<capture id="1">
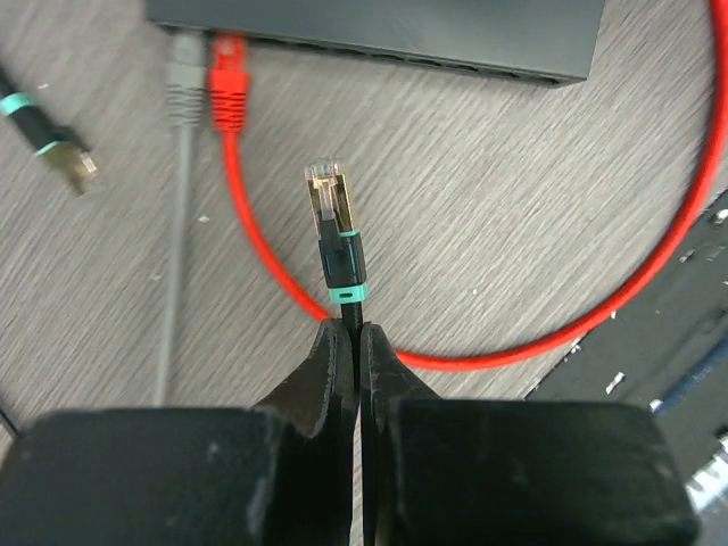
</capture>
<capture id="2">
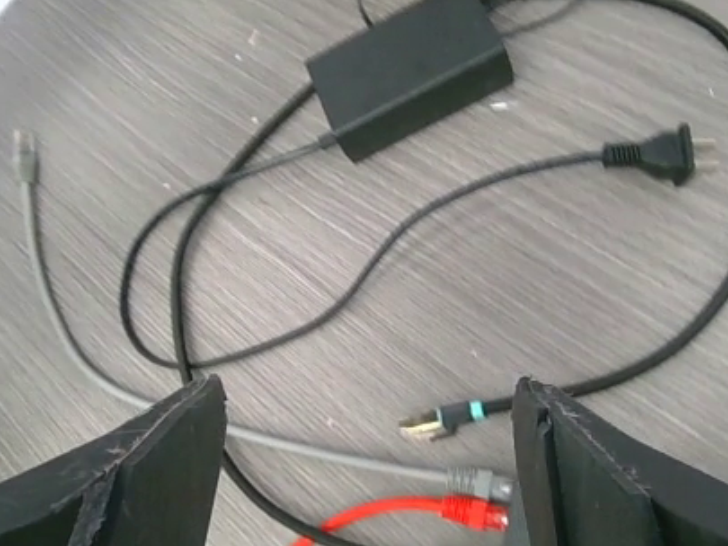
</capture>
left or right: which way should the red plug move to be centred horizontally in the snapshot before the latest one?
right
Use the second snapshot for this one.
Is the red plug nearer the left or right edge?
right
